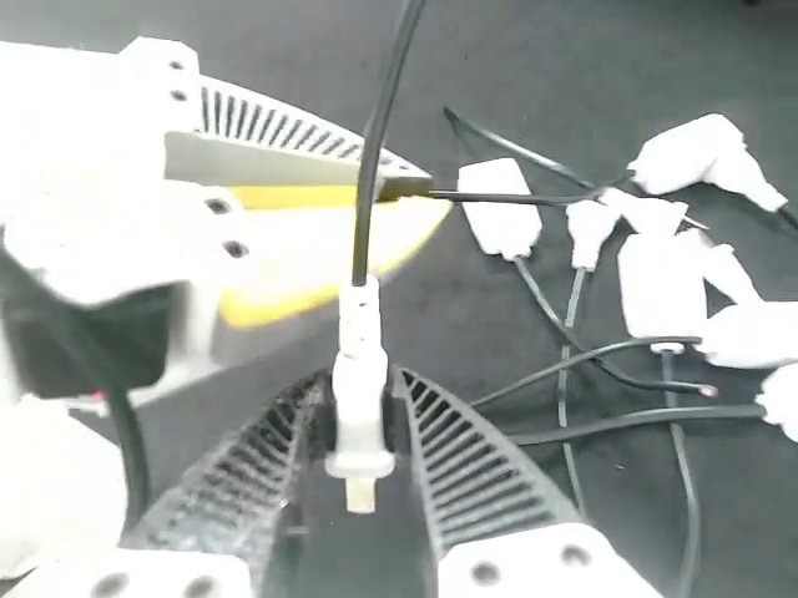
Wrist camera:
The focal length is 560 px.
Question: Would a 0.9 centimeters slot accommodate the white plug at 591,218 widthwise? Yes or no?
Answer: no

Question: As seen in the photo, which lies farther from the camera: the white plug at 591,218 or the small white connector at 358,460?
Answer: the white plug

Question: How big is the white plug at 591,218 along its longest side?
Answer: 3.4 centimeters

Question: Length of the straight line joining the white plug at 591,218 and the small white connector at 358,460?
Answer: 21.8 centimeters

